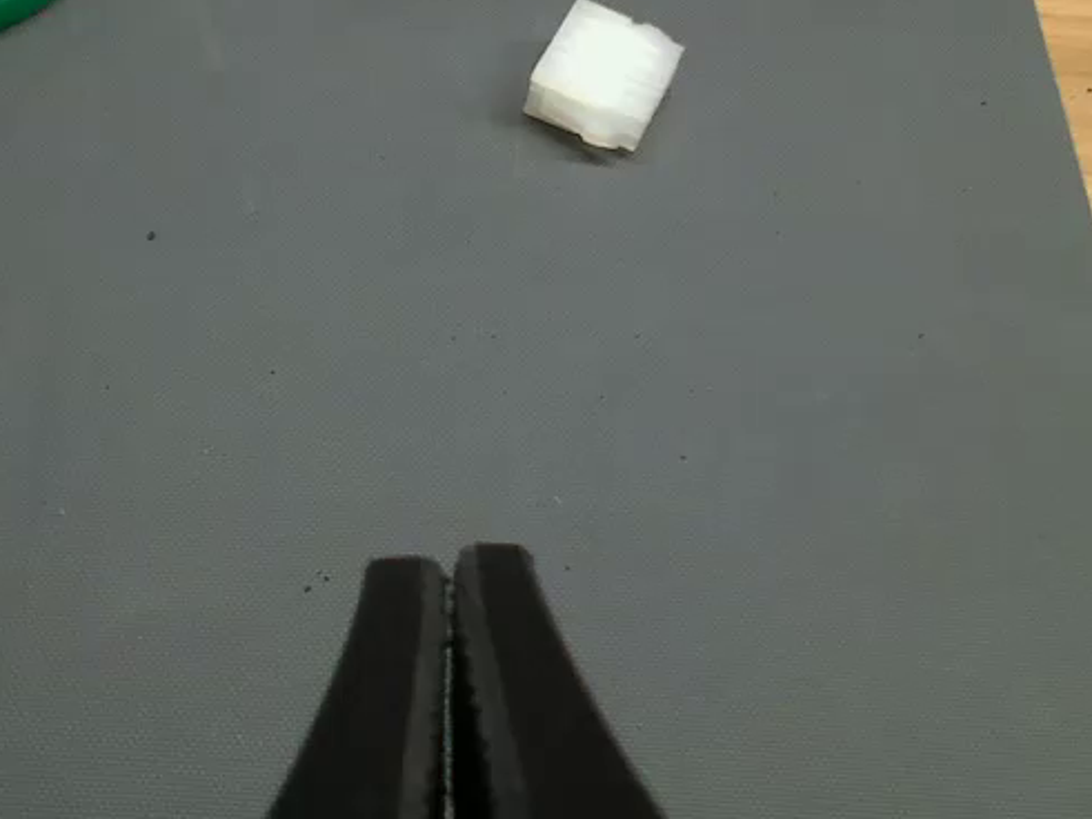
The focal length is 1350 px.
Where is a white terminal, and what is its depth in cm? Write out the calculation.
Pixel: (603, 72)
Endpoints: (547, 49), (657, 104)
Size in pixels = √((657 - 547)² + (104 - 49)²) = 123 px
True size ≈ 2.5 cm
Depth = focal length · true size / size in pixels = 1350 · 2.5 / 123 = 27.4 cm
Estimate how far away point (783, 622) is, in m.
0.221
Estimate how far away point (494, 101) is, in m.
0.274
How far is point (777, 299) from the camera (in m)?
0.255
